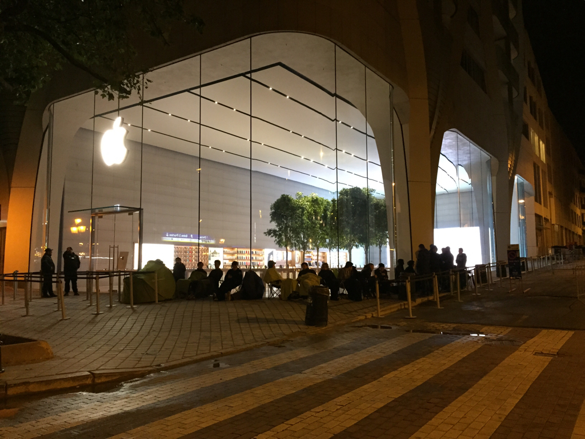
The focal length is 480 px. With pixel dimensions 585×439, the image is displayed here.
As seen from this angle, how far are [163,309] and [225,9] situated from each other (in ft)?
31.2

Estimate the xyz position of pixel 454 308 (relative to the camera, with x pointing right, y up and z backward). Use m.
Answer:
(4.49, -2.46, -13.35)

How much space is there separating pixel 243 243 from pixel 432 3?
14.0 m

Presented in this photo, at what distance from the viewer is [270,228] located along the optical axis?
22.0 meters

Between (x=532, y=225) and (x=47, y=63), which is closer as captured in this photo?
(x=47, y=63)

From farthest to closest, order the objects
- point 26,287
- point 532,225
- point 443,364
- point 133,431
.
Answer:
point 532,225
point 26,287
point 443,364
point 133,431

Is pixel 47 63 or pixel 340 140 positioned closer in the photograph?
pixel 47 63

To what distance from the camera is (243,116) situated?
2114 cm

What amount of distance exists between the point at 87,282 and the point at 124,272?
351cm

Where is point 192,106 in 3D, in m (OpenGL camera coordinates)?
(-4.24, 4.80, -20.48)

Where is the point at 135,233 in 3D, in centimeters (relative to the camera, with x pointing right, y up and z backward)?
(-692, -62, -2123)

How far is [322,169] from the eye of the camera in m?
21.5

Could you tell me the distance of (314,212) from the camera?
2089 centimetres

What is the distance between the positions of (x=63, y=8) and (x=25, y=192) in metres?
12.1

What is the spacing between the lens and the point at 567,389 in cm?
557

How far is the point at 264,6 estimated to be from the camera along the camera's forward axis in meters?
14.9

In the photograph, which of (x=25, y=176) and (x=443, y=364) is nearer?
(x=443, y=364)

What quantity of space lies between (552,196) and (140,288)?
204 ft

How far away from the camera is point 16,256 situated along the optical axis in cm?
1977

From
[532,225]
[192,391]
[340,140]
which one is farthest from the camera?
[532,225]

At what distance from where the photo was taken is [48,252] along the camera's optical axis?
16750 millimetres

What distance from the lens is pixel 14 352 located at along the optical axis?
721cm

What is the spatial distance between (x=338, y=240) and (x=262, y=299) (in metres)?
4.10
